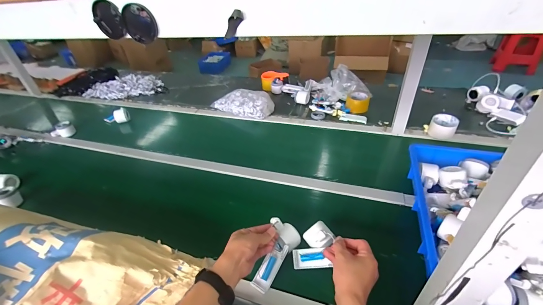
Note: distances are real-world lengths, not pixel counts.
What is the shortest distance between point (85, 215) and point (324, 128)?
961 mm

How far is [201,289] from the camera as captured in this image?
0.398 meters

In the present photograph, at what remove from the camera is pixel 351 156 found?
37.75 inches

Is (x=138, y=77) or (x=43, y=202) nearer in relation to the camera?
(x=43, y=202)

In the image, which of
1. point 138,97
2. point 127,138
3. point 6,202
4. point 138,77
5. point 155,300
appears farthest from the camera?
point 138,77

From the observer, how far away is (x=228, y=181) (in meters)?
1.486

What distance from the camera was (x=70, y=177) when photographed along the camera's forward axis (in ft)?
3.012

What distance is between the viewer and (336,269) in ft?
1.509

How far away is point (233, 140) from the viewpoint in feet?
4.462

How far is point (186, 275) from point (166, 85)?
139.3 centimetres

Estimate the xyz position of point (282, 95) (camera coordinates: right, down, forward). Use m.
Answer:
(0.060, -0.302, 1.363)

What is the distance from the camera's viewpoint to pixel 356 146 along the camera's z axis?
3.131 feet

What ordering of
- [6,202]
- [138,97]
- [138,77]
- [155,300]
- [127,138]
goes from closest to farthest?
[155,300]
[6,202]
[127,138]
[138,97]
[138,77]

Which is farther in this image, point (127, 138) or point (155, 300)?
point (127, 138)

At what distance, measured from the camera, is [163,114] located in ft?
4.358

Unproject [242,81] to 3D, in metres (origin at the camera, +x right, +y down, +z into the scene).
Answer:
(-0.173, -0.428, 1.544)

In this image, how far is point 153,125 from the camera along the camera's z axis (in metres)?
1.357

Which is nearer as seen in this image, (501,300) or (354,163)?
(501,300)

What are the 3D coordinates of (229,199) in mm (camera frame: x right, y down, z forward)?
(-247, 273, 1508)

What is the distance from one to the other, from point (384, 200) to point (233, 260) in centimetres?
48.2

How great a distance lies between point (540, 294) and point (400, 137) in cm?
63.9

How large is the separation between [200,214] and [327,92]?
0.942 meters

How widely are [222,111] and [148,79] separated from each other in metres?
0.752
